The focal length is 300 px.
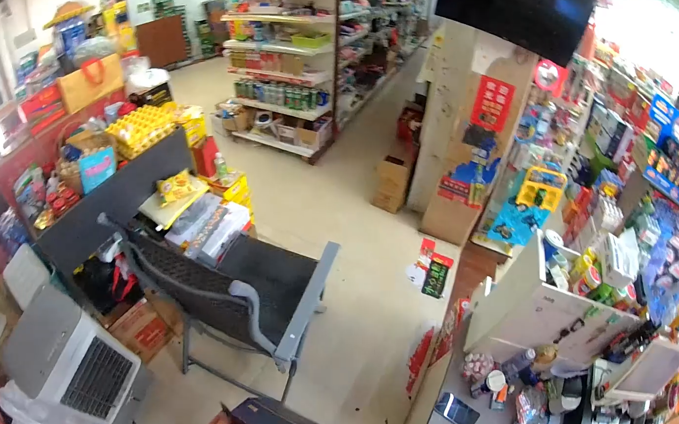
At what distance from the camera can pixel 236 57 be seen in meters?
2.193

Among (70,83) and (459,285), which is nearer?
(70,83)

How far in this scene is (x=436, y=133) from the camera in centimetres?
173.5

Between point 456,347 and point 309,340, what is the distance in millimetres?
799

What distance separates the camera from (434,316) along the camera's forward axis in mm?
1682

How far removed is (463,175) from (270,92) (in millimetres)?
1667

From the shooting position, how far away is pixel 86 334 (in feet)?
2.286

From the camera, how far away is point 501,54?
118.2 centimetres

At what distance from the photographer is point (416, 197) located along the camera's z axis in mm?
2163

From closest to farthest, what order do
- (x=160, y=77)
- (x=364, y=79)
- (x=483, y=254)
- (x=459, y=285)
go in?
(x=160, y=77) < (x=459, y=285) < (x=483, y=254) < (x=364, y=79)

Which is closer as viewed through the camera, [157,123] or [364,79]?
[157,123]

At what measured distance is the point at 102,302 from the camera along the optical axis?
1159 millimetres

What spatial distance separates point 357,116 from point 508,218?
2.043m

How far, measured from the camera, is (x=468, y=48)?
1260 millimetres

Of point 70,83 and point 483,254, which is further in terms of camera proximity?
point 483,254

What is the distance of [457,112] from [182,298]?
1618 millimetres

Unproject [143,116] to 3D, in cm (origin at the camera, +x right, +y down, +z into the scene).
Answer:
(-98.1, -48.2, 123.4)

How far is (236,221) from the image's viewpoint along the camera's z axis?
1491mm

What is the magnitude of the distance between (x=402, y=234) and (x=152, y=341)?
1910mm

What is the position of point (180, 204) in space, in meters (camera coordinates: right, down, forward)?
(-0.723, -0.026, 1.243)

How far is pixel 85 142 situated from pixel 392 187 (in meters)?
2.043

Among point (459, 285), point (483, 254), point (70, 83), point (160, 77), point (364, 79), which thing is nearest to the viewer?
point (70, 83)

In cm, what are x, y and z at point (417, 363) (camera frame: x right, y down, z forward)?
(45.3, 83.8, 149.1)
